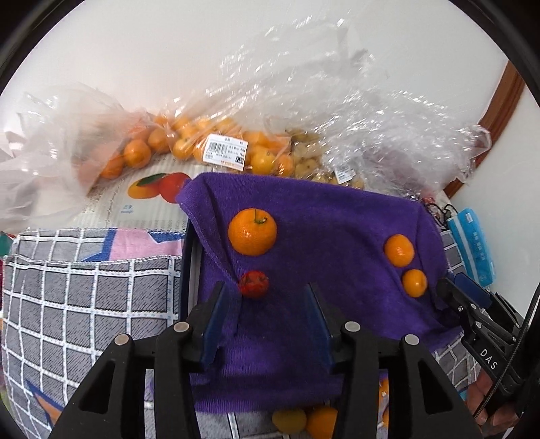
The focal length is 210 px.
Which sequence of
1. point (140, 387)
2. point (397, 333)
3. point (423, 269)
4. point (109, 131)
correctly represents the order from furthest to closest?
1. point (423, 269)
2. point (397, 333)
3. point (109, 131)
4. point (140, 387)

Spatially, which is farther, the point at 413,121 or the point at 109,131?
the point at 413,121

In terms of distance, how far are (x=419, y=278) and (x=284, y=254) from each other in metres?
0.164

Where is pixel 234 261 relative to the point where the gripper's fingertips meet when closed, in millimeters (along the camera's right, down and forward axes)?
(-29, -11, 56)

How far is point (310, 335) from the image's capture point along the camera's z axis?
0.165 metres

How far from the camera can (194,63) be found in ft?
0.670

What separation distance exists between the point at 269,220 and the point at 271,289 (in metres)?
0.061

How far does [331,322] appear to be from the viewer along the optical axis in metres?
0.079

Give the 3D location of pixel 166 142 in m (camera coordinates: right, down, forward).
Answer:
(-0.137, -0.127, 0.241)

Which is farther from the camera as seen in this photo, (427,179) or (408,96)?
(427,179)

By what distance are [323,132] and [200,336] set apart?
269 mm

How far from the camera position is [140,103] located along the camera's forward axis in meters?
0.234

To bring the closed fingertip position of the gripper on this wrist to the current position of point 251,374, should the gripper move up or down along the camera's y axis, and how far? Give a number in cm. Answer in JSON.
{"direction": "down", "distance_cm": 7.7}

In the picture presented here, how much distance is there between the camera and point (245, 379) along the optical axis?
13.5 cm

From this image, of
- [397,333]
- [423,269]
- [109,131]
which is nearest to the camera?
[109,131]

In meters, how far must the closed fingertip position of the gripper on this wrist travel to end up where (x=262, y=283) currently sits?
0.035

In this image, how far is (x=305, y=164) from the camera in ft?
0.838

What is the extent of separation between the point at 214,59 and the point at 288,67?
91mm

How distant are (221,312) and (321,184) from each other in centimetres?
18.1

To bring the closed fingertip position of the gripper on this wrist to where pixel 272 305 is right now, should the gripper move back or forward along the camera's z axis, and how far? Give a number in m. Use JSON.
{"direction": "forward", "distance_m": 0.044}

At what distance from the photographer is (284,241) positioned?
0.696 ft

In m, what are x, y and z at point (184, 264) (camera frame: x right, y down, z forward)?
(-0.062, 0.022, 0.148)

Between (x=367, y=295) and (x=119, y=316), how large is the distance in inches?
9.63

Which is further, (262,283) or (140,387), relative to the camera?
(262,283)

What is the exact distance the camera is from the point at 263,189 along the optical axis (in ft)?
0.696

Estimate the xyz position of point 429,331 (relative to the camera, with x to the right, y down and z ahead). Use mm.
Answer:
(207, 123, 180)

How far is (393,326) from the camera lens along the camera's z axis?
0.599 ft
